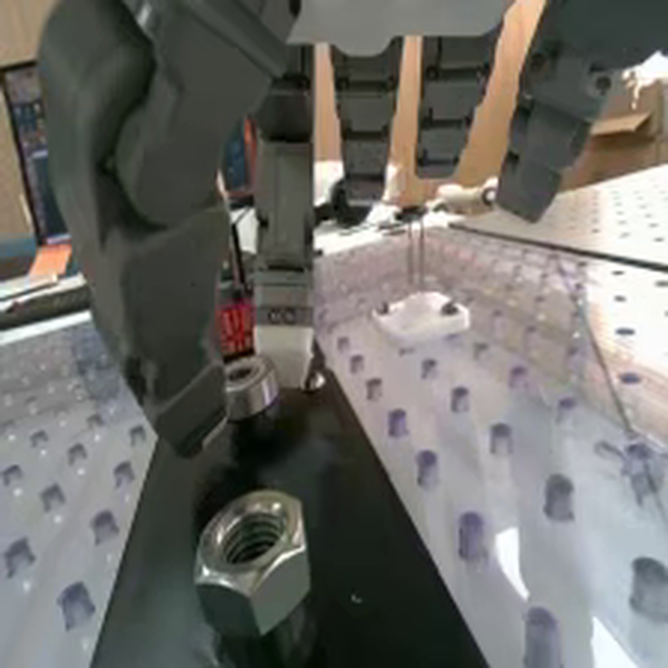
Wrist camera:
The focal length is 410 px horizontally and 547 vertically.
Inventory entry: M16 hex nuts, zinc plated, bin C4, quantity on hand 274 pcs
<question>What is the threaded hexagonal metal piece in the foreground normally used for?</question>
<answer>It is screwed onto a bolt or threaded rod to fasten parts together.</answer>
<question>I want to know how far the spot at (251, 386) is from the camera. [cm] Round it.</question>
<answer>13 cm.</answer>
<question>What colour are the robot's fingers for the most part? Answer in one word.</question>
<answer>Grey</answer>
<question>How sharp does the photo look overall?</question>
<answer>The photo looks rather soft, with little fine detail.</answer>
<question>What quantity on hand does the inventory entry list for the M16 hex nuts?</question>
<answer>274 pcs</answer>
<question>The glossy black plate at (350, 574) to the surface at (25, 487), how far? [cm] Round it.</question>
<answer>14 cm.</answer>
